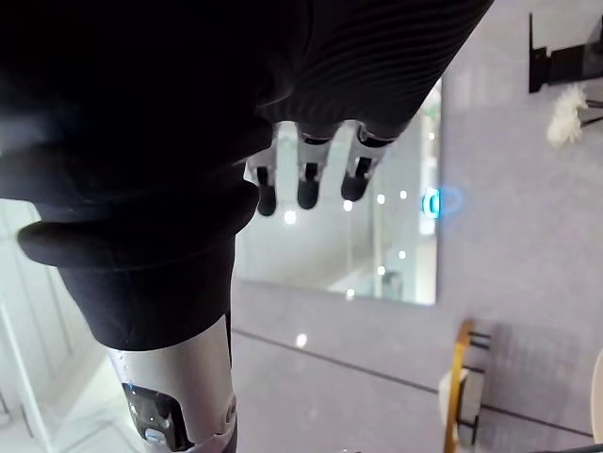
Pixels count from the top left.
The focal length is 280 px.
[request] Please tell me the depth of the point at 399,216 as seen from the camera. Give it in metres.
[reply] It's roughly 0.611 m from the lens.
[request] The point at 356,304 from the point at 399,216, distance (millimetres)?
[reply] Approximately 252 mm.
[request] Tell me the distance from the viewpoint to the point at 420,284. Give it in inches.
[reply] 24.3 in, roughly.
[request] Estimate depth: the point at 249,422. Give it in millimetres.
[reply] I'd say 1113 mm.
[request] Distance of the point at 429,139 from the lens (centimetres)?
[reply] About 54.6 cm from the camera.
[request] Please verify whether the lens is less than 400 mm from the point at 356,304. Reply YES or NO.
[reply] NO.
